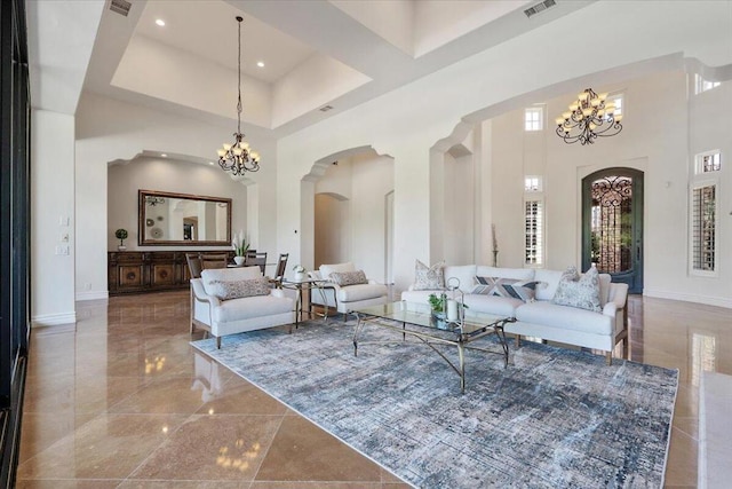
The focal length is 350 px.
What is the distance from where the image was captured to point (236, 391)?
2.82 m

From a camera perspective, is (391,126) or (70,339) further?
(391,126)

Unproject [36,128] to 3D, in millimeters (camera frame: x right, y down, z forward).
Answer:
(-4383, -1535, 4695)

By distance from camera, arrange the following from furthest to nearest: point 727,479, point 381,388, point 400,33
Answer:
point 400,33, point 381,388, point 727,479

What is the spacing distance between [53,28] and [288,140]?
6.29 metres

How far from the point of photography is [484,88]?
17.5 feet

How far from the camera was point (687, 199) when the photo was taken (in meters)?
7.07

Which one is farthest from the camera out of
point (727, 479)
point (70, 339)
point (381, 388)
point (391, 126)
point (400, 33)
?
point (391, 126)

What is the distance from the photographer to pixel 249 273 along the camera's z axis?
15.5 feet

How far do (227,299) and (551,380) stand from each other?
11.5 ft

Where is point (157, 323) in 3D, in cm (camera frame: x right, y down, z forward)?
(-301, 114, 509)

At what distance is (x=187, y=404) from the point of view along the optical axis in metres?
2.58

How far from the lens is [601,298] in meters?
3.88

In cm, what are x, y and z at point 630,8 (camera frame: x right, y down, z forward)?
(299, -266, 399)

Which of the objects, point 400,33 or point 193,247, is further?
point 193,247

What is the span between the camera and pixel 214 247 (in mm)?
9305

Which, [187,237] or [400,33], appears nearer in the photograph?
[400,33]

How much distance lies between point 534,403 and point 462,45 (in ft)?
15.6

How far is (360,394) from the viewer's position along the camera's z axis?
2.72 meters

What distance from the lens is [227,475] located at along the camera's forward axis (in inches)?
71.1

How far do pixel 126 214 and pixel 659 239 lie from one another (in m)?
11.7

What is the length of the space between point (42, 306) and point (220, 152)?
3687 millimetres

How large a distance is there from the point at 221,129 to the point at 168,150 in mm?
1385
